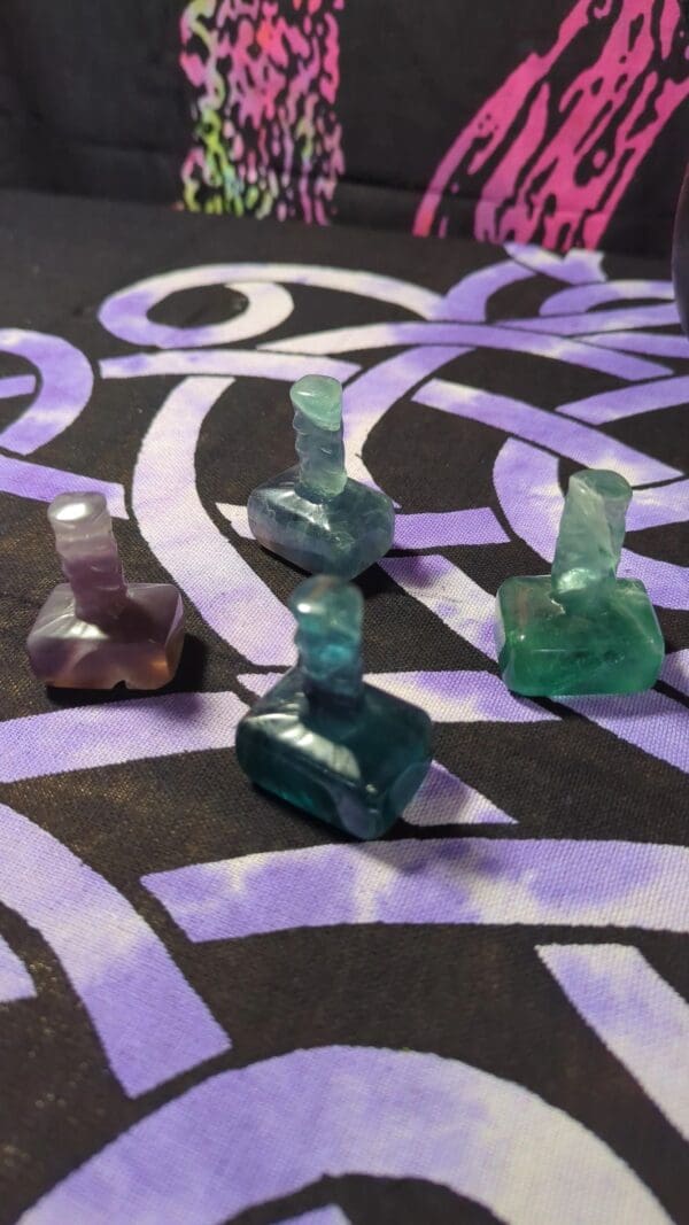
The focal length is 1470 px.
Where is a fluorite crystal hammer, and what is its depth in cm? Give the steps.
Position in the image: (334, 725)
Edges: (306, 582), (360, 837)
Apparent size = √((360 − 306)² + (837 − 582)²) = 261 px
Physical size ≈ 5.0 cm
Depth = focal length × physical size ÷ apparent size = 1470 × 5.0 ÷ 261 = 28.2 cm
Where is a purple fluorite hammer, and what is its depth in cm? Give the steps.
Position in the image: (101, 611)
Edges: (67, 494), (130, 688)
Apparent size = √((130 − 67)² + (688 − 494)²) = 204 px
Physical size ≈ 4.3 cm
Depth = focal length × physical size ÷ apparent size = 1470 × 4.3 ÷ 204 = 31.0 cm
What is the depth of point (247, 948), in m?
0.276
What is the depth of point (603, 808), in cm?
29.7
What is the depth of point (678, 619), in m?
0.340
